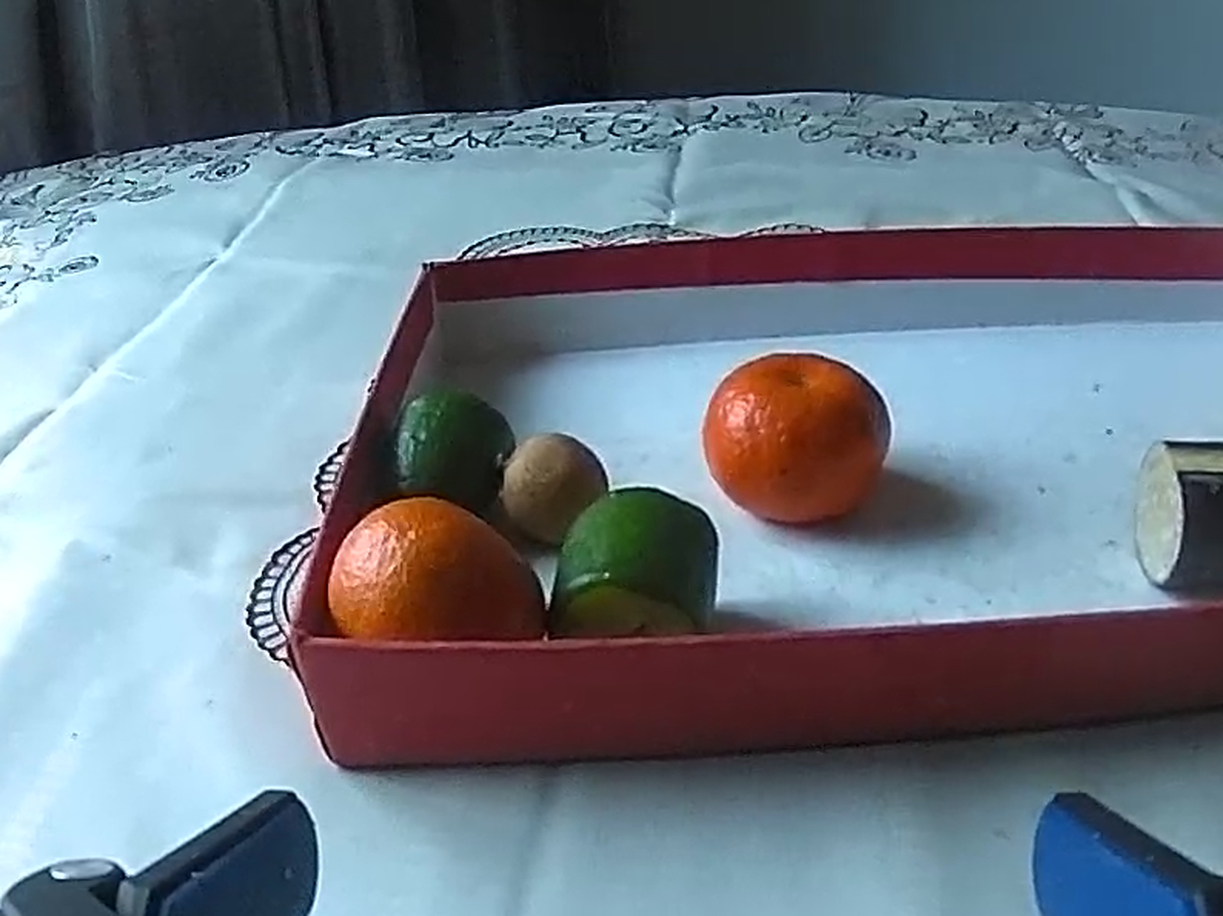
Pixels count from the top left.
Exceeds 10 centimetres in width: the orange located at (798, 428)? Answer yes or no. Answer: No
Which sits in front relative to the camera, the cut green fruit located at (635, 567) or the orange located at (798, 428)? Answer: That would be the cut green fruit.
